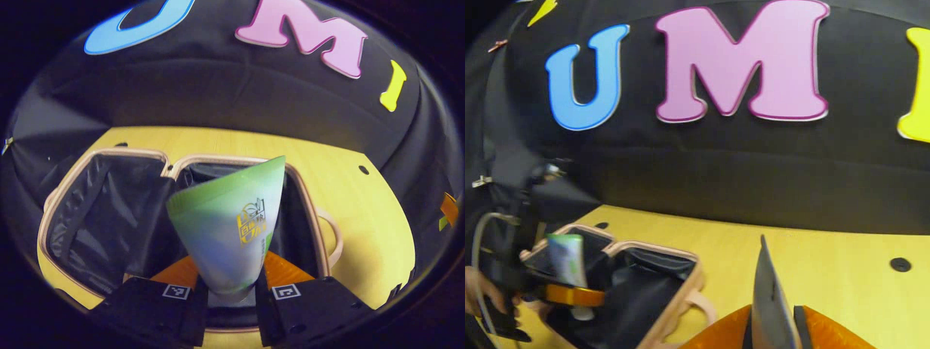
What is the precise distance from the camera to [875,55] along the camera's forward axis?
329 millimetres

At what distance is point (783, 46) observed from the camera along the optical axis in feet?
1.279

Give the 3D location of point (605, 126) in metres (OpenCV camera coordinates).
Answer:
(-0.260, -0.150, 0.622)

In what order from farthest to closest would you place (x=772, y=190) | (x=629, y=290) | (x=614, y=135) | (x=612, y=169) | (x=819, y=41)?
(x=612, y=169)
(x=614, y=135)
(x=772, y=190)
(x=629, y=290)
(x=819, y=41)

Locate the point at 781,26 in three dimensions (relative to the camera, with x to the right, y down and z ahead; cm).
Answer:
(13.0, -33.7, 37.5)

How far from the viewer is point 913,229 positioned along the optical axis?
1.416ft

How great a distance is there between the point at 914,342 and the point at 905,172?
41.6cm

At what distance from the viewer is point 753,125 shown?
1.589 ft

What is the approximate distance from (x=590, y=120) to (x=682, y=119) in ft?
0.951

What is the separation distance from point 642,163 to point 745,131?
29.3 cm

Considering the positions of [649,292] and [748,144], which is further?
[748,144]

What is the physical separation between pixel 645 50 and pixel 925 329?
847mm

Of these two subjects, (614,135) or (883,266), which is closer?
(883,266)

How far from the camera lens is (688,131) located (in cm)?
54.1

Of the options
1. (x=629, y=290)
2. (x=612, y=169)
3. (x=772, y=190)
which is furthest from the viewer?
(x=612, y=169)

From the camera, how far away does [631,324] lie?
339 mm

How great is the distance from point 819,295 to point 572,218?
2.805ft

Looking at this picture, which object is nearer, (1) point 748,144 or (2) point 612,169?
(1) point 748,144

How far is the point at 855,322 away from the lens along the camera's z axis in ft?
0.868

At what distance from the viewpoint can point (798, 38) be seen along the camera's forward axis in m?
0.373

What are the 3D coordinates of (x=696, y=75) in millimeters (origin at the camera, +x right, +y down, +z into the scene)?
(-17, -235, 473)

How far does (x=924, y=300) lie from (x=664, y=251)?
54.2 centimetres

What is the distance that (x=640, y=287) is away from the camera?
1.455 feet
